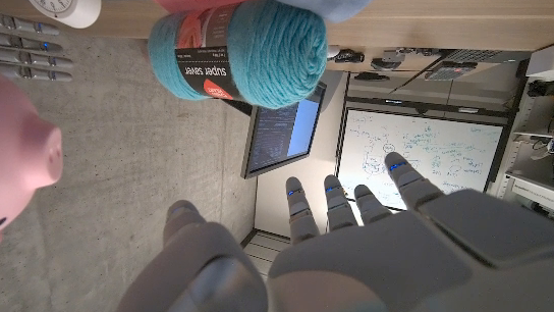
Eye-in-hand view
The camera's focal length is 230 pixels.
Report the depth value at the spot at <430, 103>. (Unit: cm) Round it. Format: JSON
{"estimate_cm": 180}

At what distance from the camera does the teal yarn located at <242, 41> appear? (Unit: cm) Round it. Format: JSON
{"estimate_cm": 23}

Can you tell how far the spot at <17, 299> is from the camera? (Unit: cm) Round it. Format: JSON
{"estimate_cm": 76}

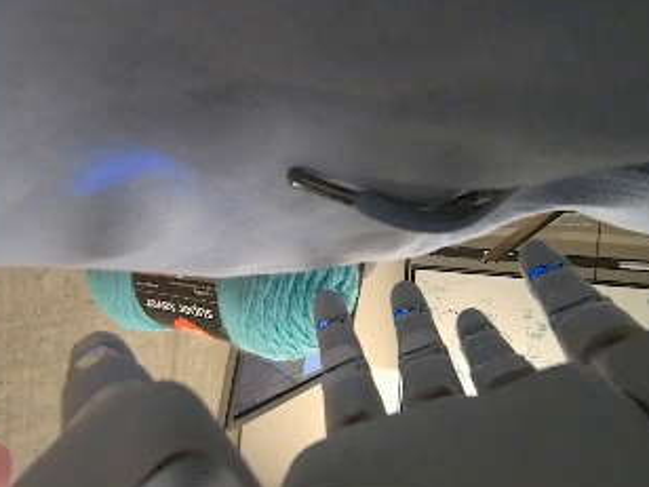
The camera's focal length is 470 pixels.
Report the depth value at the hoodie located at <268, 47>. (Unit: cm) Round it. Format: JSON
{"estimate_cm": 8}

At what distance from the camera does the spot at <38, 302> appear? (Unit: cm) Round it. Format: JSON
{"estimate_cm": 123}

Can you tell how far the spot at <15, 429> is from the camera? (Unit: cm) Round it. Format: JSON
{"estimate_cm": 115}

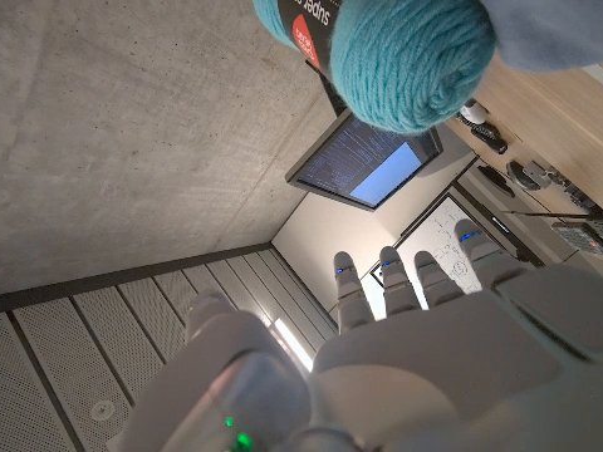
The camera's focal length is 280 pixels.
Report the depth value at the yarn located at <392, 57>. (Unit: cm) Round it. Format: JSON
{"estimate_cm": 17}

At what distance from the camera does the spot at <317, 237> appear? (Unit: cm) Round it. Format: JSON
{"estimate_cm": 255}

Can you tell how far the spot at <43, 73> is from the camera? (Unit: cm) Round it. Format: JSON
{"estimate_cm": 86}

